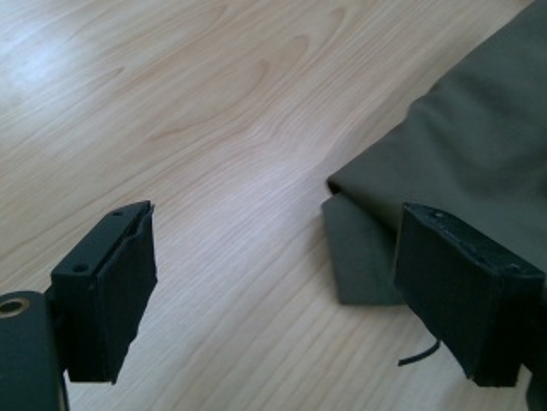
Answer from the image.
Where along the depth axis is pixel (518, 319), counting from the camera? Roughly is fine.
0.07 metres
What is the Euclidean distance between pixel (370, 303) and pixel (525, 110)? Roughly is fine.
0.12 metres
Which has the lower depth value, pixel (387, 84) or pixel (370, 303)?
pixel (370, 303)
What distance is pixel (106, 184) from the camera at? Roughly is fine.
0.19 metres
